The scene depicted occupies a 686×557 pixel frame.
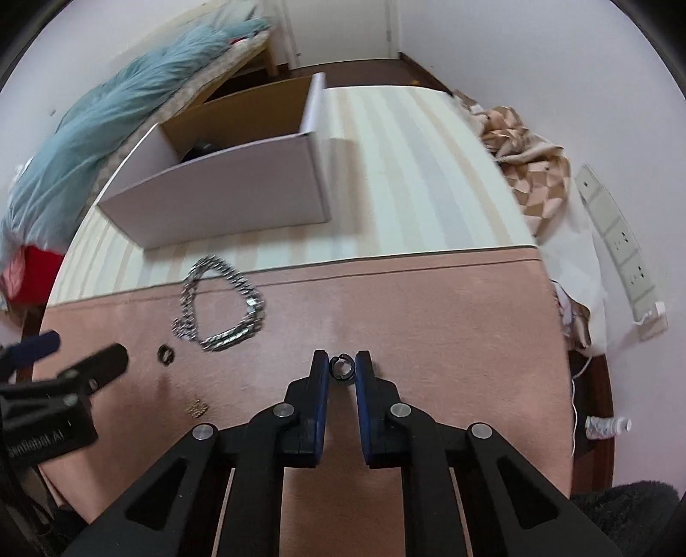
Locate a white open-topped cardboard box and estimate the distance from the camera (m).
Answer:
[232, 189], 0.143 m

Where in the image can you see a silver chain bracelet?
(221, 306)

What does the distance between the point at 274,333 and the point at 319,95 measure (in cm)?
16.0

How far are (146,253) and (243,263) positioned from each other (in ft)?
0.372

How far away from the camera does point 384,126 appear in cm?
23.1

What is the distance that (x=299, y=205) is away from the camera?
0.527 feet

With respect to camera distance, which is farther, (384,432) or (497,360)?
(497,360)

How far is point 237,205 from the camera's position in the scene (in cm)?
15.7

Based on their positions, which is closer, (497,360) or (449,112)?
(497,360)

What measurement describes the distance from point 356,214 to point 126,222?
0.604ft

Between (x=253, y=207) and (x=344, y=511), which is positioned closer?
(x=344, y=511)

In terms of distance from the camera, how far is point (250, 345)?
0.143m

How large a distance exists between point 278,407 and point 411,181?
18.2 centimetres

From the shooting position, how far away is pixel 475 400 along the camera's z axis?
4.56 inches

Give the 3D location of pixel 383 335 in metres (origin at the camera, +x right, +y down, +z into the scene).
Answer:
(0.023, 0.023, 0.138)

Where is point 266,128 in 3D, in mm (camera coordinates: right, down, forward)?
(-71, -157, 212)

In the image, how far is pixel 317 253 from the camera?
0.545 feet

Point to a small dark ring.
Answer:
[341,368]

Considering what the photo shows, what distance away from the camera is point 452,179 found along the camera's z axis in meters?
0.186

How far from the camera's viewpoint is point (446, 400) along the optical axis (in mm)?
118
